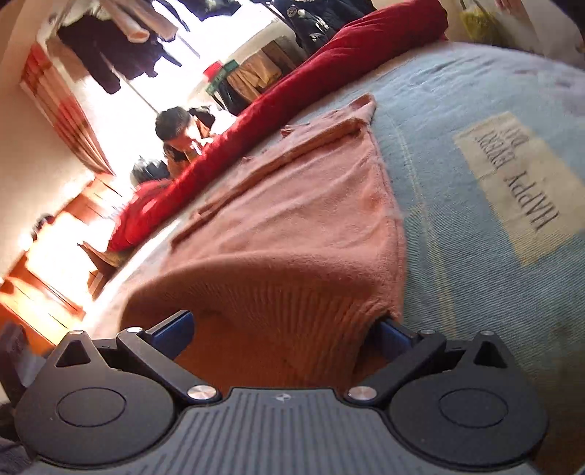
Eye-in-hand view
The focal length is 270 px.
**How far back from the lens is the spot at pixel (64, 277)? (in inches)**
46.6 inches

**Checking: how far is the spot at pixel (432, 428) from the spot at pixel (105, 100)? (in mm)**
3018 millimeters

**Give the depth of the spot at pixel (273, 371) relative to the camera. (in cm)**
17.4 centimeters

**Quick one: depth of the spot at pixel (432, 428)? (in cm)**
4.2 centimeters

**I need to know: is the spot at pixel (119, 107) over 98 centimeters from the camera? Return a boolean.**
true

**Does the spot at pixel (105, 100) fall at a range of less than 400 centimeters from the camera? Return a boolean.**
true

